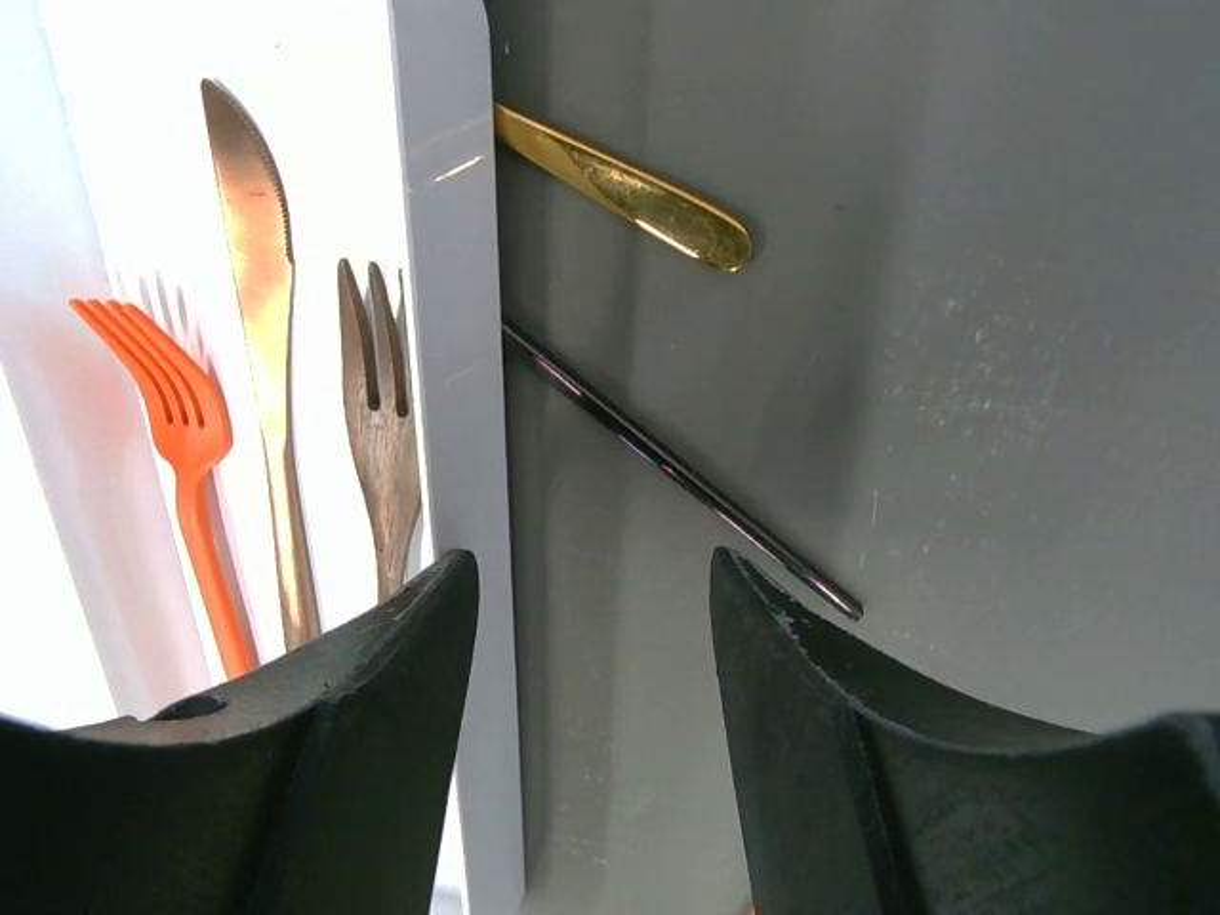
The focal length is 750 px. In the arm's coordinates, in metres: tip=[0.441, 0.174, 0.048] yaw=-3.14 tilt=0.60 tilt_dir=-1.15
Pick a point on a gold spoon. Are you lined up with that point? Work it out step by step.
Gold spoon: pixel (668, 210)
Spot straight below the gripper: (621, 517)
Gap right in the image ≈ 0.010 m
Gap up in the image ≈ 0.067 m
Image right, in the arm's axes = (cos(yaw), sin(yaw)) = (cos(-3.14), sin(-3.14)) = (-1.000, -0.002)
Image up, in the arm's axes = (-sin(yaw), cos(yaw)) = (0.002, -1.000)
Move = gap right × image right + gap up × image up = 0.010 × (-1.000, -0.002) + 0.067 × (0.002, -1.000) = (-0.010, -0.067) m
Goal = tip + move = (0.441, 0.174) + (-0.010, -0.067) = (0.431, 0.107) m
Distance to move = √((-0.010)² + (-0.067)²) = 0.068 m
Lined up (within 0.02 m)? 0.068 ≥ 0.02, so no
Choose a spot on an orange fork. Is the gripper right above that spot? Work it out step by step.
Orange fork: pixel (183, 401)
Spot straight below the gripper: (621, 517)
Gap right in the image ≈ -0.107 m
Gap up in the image ≈ 0.021 m
Image right, in the arm's axes = (cos(yaw), sin(yaw)) = (cos(-3.14), sin(-3.14)) = (-1.000, -0.002)
Image up, in the arm's axes = (-sin(yaw), cos(yaw)) = (0.002, -1.000)
Move = gap right × image right + gap up × image up = -0.107 × (-1.000, -0.002) + 0.021 × (0.002, -1.000) = (0.107, -0.021) m
Goal = tip + move = (0.441, 0.174) + (0.107, -0.021) = (0.548, 0.153) m
Distance to move = √(0.107² + (-0.021)²) = 0.109 m
Lined up (within 0.02 m)? 0.109 ≥ 0.02, so no
